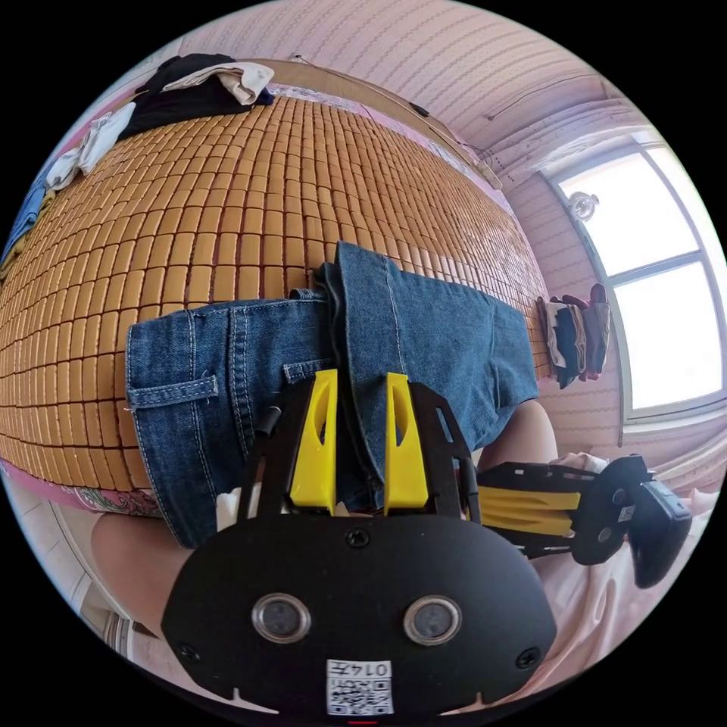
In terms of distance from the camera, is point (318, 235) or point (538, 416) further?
point (538, 416)

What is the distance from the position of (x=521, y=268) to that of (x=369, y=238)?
0.824 meters

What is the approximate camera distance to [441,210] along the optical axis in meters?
0.458

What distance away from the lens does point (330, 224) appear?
0.270 metres

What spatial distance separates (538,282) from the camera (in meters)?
0.862

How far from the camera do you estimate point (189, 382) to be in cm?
12.8

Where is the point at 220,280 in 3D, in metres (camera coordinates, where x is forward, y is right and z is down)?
(0.187, -0.158, -0.099)

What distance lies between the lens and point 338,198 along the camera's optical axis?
290 millimetres

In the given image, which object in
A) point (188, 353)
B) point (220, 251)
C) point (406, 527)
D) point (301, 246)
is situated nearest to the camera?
point (406, 527)

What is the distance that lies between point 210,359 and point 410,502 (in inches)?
6.43

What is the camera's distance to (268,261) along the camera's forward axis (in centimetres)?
21.7

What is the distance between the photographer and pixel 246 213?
205mm

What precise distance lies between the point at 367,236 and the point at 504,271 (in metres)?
0.563

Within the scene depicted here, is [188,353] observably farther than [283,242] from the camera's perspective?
No

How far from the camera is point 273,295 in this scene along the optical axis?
21.6 centimetres

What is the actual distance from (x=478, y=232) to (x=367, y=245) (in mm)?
509

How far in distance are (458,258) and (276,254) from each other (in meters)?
0.413

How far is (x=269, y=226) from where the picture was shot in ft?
0.724

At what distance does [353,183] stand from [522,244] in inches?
41.98

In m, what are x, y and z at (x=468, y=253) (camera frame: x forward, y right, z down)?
(0.468, 0.265, -0.308)

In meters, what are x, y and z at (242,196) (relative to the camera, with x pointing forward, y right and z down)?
(0.204, -0.171, -0.242)

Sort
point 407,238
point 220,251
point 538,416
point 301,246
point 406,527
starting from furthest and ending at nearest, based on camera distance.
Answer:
point 538,416
point 407,238
point 301,246
point 220,251
point 406,527

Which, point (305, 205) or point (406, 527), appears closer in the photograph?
point (406, 527)
